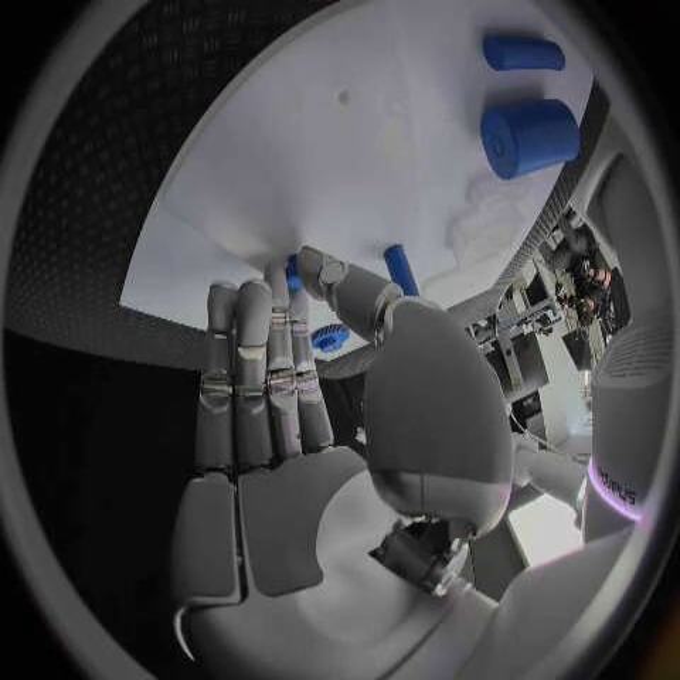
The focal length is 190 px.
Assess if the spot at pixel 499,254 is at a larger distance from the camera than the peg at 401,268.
Yes
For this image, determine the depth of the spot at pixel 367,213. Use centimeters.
Maybe 10.6 centimeters.
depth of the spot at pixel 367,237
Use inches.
The depth is 4.9 inches.
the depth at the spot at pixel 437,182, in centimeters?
Estimated at 9.4 centimeters.
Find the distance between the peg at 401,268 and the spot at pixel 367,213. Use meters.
Estimated: 0.038 meters.
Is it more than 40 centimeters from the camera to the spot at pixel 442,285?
No
